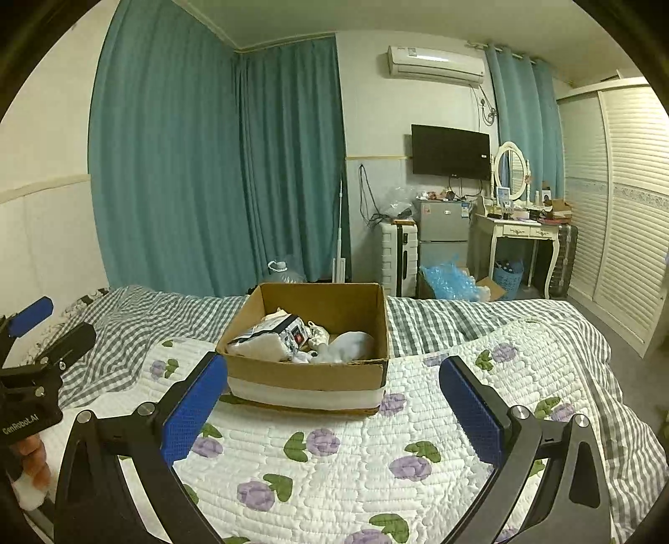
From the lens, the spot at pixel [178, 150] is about 1.17 m away.
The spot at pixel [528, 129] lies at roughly 1.53 m from the camera.
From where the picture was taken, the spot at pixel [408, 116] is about 1.75 m away.
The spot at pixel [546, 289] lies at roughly 1.71 m from the camera.
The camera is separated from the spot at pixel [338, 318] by 0.46 m.
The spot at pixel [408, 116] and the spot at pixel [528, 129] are 1.18 m apart.
